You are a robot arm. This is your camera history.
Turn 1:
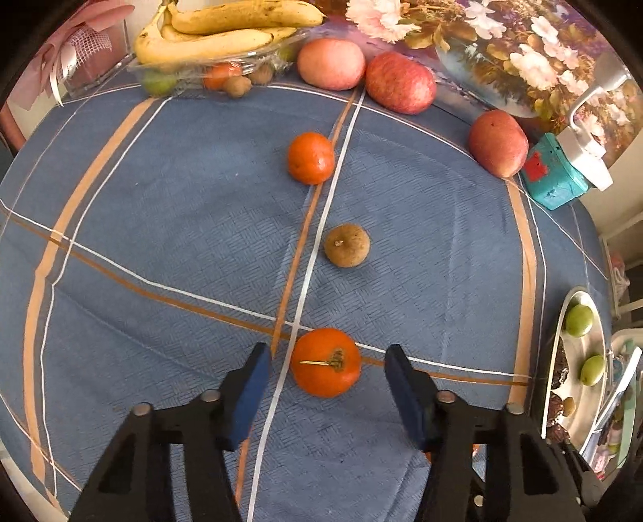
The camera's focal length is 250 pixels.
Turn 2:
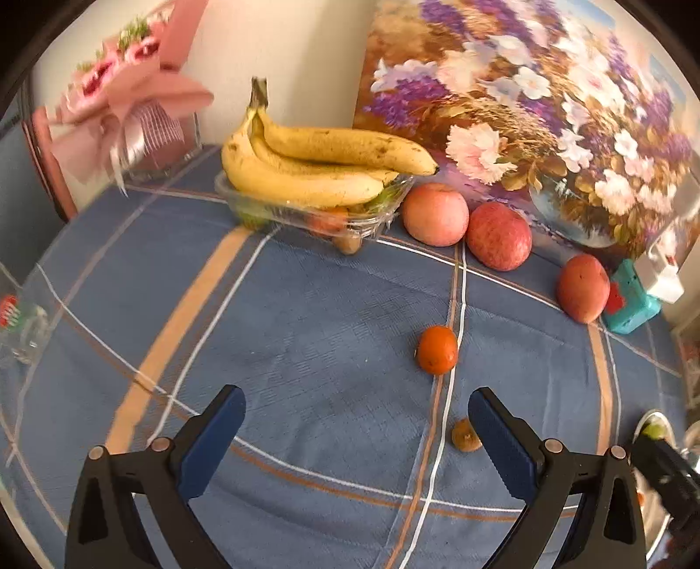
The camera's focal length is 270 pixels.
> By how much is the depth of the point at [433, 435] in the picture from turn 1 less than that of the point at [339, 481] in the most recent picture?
8.9cm.
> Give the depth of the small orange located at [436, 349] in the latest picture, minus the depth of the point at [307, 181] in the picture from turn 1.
2.4cm.
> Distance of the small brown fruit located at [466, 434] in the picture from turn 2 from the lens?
15.8cm.
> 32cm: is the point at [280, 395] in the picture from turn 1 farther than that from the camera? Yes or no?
No.
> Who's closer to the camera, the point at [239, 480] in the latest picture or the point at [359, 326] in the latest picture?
The point at [239, 480] in the latest picture.
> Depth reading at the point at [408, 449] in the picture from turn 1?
13.0cm.
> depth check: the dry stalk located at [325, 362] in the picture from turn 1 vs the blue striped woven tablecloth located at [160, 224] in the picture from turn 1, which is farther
The blue striped woven tablecloth.
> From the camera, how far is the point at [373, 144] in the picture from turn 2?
20.7cm.
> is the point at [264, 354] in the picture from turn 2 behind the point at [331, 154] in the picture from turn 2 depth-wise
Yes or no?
No.
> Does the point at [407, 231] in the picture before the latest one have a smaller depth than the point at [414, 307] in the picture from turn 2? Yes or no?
Yes.
